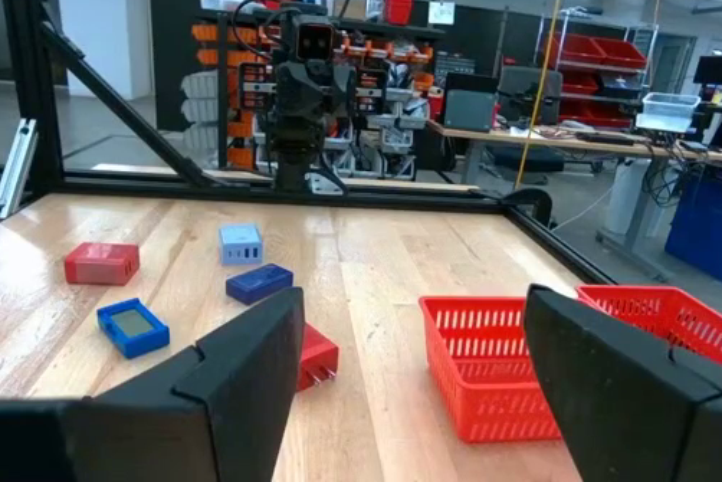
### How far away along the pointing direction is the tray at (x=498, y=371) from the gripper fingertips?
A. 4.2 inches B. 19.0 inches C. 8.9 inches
C. 8.9 inches

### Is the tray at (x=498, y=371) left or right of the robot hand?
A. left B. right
B. right

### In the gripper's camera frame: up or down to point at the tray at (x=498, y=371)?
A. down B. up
A. down

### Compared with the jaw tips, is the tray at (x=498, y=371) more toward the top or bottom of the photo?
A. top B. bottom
B. bottom

